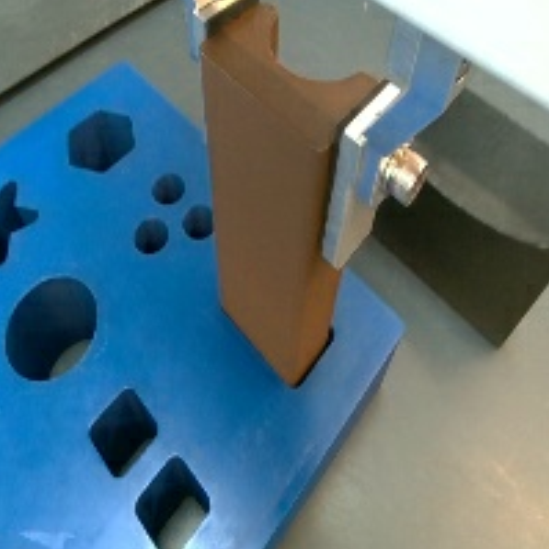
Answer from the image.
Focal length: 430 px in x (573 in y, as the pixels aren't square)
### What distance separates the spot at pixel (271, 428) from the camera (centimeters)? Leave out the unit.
17.8

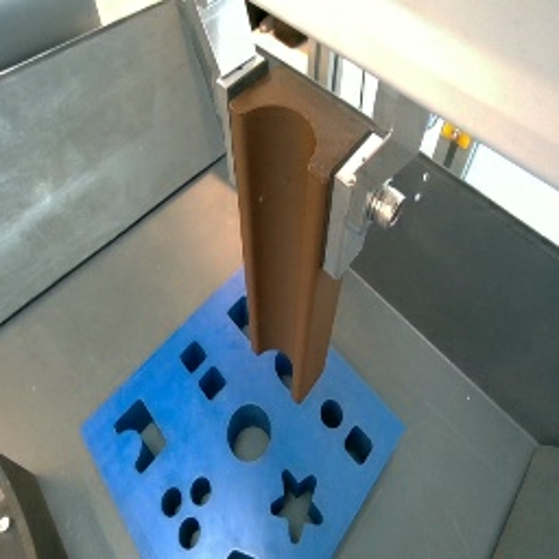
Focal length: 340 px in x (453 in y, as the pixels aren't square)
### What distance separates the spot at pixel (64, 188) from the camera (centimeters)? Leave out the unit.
47.3

